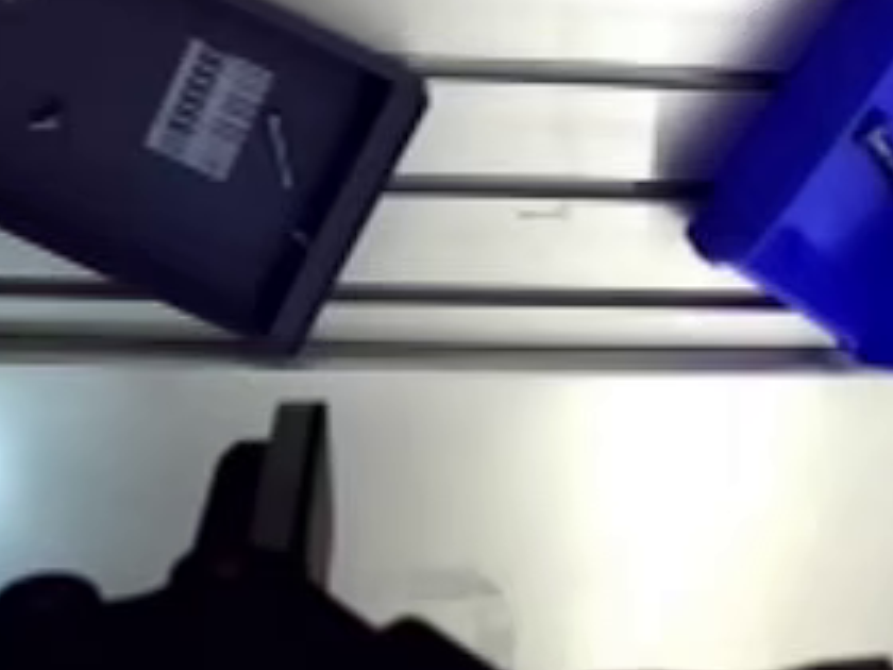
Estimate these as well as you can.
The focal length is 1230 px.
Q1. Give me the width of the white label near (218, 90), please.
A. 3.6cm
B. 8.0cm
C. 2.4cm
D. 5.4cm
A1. A

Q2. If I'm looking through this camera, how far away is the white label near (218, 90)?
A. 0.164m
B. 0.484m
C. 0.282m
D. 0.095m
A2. B

